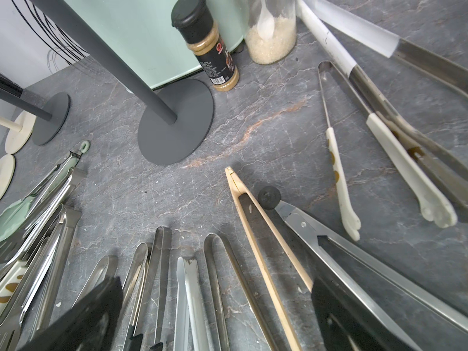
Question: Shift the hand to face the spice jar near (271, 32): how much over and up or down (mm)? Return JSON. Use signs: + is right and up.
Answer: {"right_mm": 62, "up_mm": 124}

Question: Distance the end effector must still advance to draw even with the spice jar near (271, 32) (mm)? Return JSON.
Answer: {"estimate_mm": 211}

